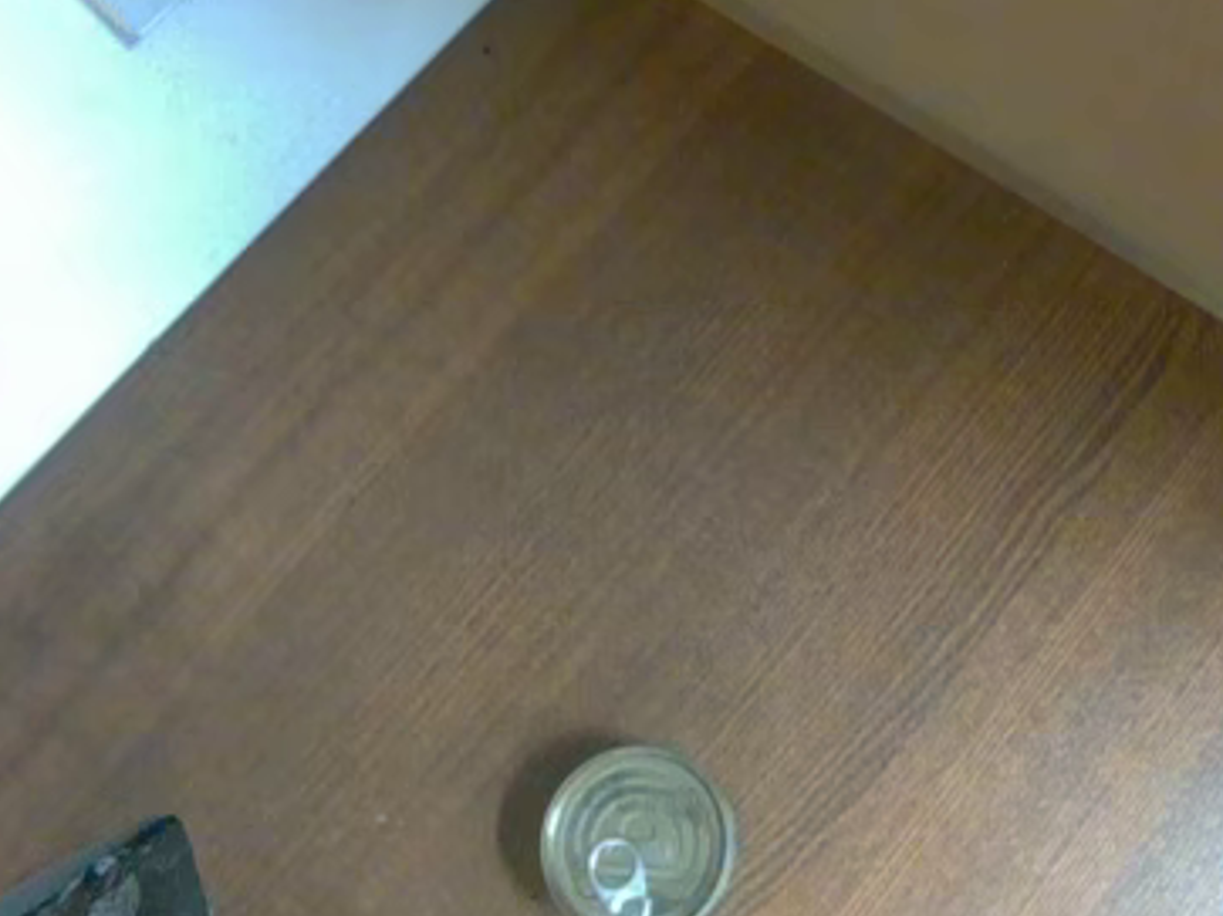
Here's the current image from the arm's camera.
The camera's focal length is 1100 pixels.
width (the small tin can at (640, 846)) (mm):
74
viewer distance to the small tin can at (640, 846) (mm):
435
